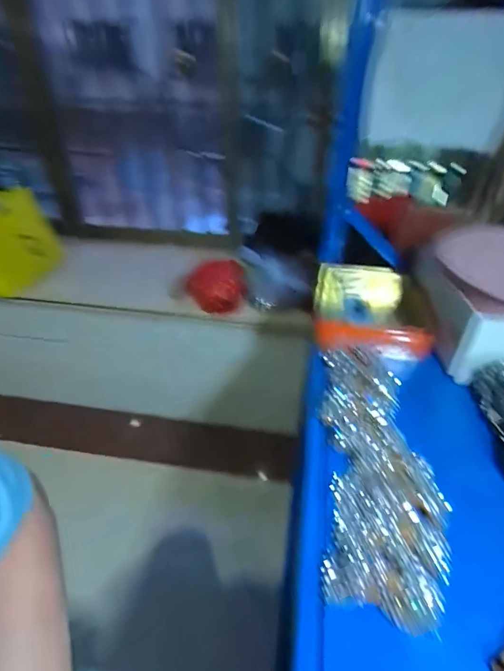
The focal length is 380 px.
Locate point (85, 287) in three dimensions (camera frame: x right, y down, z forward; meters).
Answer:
(-0.663, -0.190, 1.503)

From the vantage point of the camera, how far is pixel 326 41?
1142 mm

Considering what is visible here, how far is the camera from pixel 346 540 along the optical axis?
38.5cm

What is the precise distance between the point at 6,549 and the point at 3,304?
117.0cm

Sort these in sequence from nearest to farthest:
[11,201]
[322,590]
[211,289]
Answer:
[322,590]
[211,289]
[11,201]

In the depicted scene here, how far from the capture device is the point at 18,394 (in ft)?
4.574

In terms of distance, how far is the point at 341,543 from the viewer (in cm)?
38.5

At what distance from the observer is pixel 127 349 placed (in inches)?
47.86

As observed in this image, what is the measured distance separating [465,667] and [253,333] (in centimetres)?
82.5

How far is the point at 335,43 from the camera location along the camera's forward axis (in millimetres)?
1156

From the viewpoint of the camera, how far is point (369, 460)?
18.08 inches

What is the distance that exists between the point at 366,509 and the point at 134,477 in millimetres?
1032

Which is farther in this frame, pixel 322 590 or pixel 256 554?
pixel 256 554

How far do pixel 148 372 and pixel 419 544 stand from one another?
1015 mm

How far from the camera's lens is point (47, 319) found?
1185 millimetres

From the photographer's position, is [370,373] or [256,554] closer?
[370,373]

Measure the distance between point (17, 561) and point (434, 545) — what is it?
0.369m

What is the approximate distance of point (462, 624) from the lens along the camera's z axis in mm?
328

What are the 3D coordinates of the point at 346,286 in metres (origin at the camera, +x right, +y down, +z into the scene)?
(0.214, -0.109, 0.861)

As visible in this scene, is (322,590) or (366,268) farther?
(366,268)

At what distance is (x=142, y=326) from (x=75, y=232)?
596 millimetres

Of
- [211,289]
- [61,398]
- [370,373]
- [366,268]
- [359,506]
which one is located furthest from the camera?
[61,398]

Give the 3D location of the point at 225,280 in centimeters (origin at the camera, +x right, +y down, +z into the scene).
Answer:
(-7.3, -15.1, 104.1)
